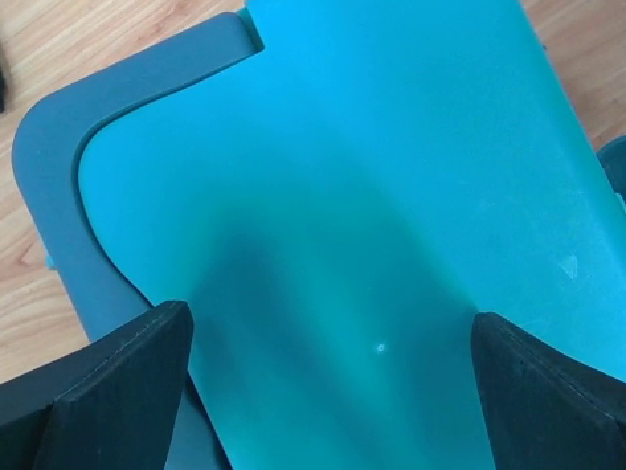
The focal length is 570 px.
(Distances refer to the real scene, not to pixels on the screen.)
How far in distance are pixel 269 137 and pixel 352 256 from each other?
39 mm

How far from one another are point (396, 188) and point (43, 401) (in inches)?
3.92

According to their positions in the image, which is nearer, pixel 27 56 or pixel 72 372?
pixel 72 372

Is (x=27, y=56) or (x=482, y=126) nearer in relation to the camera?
(x=482, y=126)

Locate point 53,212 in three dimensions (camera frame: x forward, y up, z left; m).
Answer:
(0.159, 0.006, 0.071)

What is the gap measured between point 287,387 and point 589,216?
0.302ft

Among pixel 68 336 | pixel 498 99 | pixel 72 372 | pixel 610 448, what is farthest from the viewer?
pixel 68 336

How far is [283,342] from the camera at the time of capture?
0.153 meters

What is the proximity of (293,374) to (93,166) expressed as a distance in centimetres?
7.9

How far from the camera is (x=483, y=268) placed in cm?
15.0

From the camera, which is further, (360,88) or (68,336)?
(68,336)

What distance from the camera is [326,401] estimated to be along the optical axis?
0.495 ft

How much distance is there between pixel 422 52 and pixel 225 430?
0.114 m

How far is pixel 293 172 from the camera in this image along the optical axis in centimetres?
15.4

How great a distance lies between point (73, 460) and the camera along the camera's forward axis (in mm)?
85

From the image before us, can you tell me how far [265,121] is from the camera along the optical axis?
15.6 centimetres

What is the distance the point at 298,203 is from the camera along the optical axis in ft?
0.505

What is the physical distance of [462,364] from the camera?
0.149m

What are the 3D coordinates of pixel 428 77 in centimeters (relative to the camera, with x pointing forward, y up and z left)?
(15.3, 4.2, -3.1)

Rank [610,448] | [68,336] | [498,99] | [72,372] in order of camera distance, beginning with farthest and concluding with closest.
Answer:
[68,336] > [498,99] > [72,372] > [610,448]

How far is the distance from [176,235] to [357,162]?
53mm

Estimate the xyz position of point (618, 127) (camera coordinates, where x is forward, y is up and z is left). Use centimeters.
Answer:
(29.7, 5.7, -16.2)

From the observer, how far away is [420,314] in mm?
150
